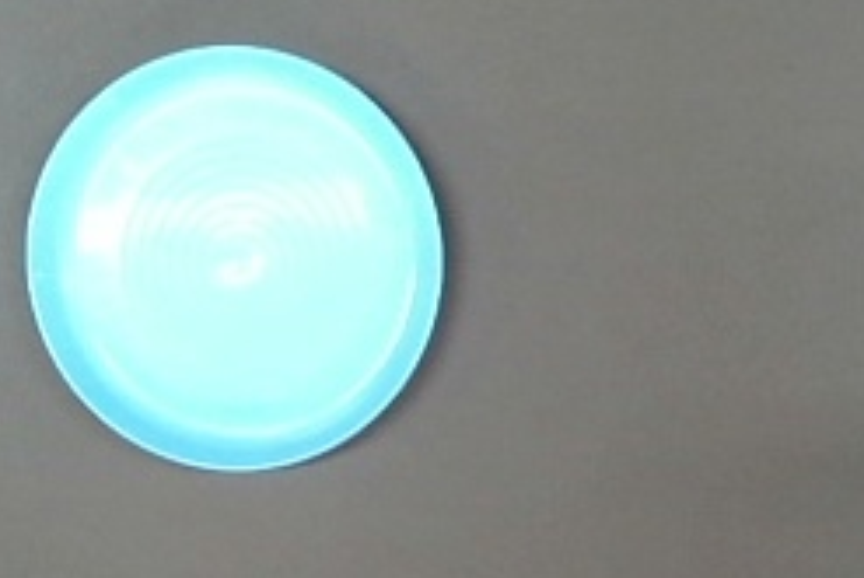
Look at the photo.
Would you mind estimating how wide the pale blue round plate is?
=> Around 185 mm, I'd say.
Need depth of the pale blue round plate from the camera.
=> Its depth is about 606 mm.
